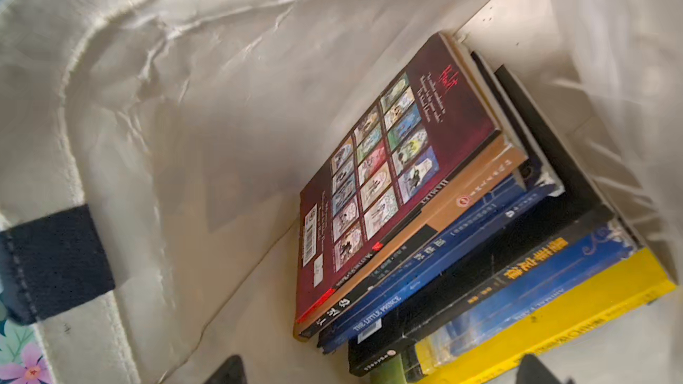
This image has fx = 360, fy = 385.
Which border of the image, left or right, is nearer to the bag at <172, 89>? Left
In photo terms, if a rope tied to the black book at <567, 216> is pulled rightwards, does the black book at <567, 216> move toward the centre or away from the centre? Away from the centre
